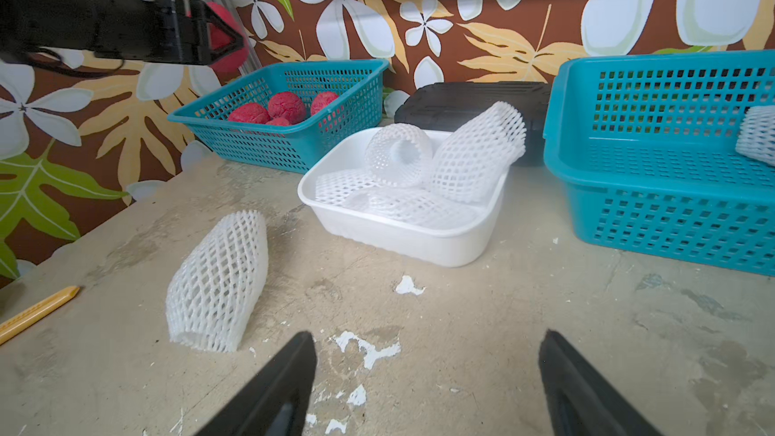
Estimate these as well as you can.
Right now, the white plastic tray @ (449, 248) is 19.5 centimetres from the gripper tips.
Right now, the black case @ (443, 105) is 39.9 centimetres from the gripper tips.
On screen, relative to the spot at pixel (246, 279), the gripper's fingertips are lower.
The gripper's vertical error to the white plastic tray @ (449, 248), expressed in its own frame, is 9.7 centimetres down.
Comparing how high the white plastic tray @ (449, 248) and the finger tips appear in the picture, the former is higher.
